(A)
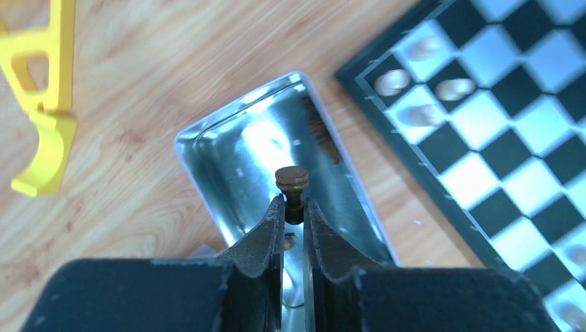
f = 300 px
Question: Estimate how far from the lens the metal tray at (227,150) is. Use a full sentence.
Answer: The camera sees the metal tray at (227,150) at a depth of 276 millimeters.

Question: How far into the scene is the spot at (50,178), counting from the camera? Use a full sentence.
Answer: Along the camera's viewing axis, the spot at (50,178) is 277 millimeters out.

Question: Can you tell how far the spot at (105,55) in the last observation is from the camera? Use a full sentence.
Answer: The camera sees the spot at (105,55) in the last observation at a depth of 275 millimeters.

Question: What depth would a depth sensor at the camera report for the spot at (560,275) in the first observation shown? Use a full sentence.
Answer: The z-distance from the camera to the spot at (560,275) in the first observation shown is 251 millimeters.

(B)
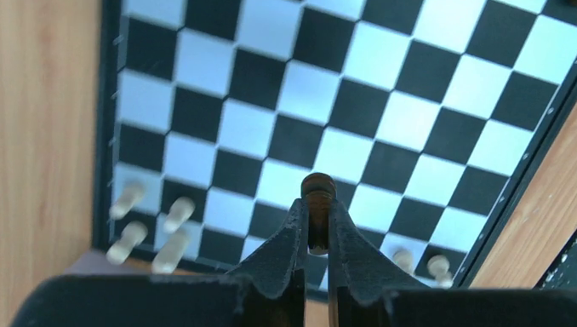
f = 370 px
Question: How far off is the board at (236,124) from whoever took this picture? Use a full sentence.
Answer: The camera's distance to the board at (236,124) comes out to 262 millimeters.

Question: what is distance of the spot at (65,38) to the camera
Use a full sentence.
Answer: The spot at (65,38) appears at a camera distance of 271 millimeters.

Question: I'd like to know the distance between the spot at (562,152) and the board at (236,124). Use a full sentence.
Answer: The distance separating the spot at (562,152) and the board at (236,124) is roughly 251 millimeters.

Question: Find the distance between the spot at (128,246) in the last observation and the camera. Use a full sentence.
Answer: The distance between the lens and the spot at (128,246) in the last observation is 289 millimeters.

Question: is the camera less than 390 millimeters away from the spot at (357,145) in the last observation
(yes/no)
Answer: yes

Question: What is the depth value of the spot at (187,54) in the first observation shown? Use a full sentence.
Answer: From the look of it, the spot at (187,54) in the first observation shown is 271 millimeters from the camera.

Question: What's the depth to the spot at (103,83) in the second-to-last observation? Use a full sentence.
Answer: In camera coordinates, the spot at (103,83) in the second-to-last observation has a depth of 278 millimeters.

